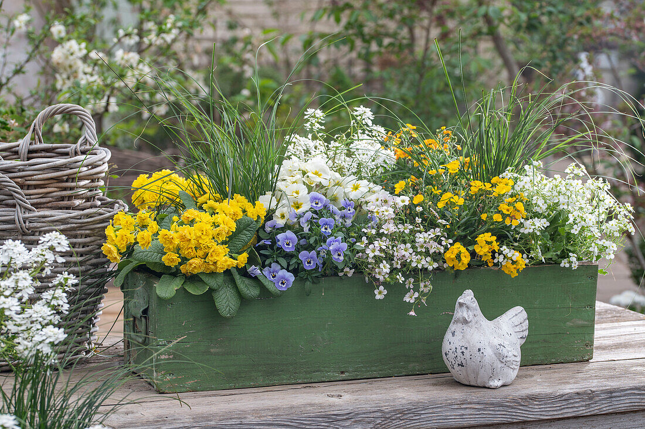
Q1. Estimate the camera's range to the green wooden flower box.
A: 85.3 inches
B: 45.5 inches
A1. B: 45.5 inches

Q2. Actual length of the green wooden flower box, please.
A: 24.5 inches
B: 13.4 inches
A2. A: 24.5 inches

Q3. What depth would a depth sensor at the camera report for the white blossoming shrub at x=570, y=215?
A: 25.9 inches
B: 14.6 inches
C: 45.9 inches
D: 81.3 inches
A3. C: 45.9 inches

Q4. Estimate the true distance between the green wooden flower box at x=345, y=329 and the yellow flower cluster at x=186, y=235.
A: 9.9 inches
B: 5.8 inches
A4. A: 9.9 inches

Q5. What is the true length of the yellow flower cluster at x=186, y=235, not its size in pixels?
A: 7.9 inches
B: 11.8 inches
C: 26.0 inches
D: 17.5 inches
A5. A: 7.9 inches

